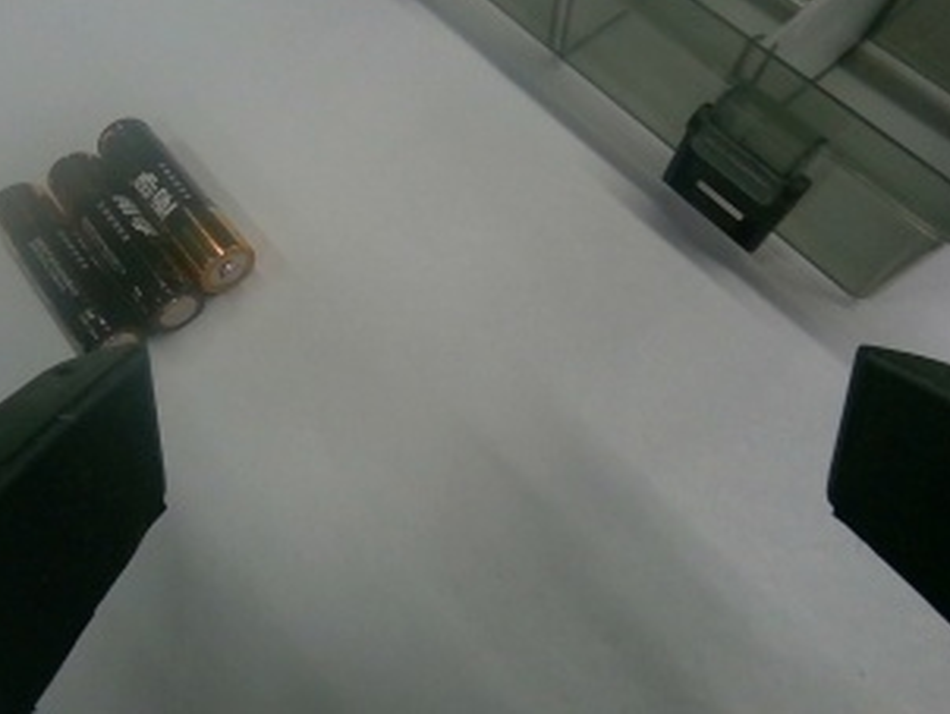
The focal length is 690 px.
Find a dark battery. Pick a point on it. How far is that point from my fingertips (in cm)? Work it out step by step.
Where the fingertips would meet: at (480, 375), depth ≈ 11.2 cm
Dark battery: at (92, 312), depth ≈ 14.6 cm
Forward = object depth - fingertip depth = 14.6 - 11.2 = 3.4 cm
Right of the fingertips ≈ -8.0 cm
Down from the fingertips ≈ -1.1 cm
Straight-line distance = √(forward² + right² + down²) = √(3.4² + (-8.0)² + (-1.1)²) = 8.8 cm
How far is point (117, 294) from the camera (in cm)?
14.8
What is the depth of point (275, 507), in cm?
14.3
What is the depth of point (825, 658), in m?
0.128
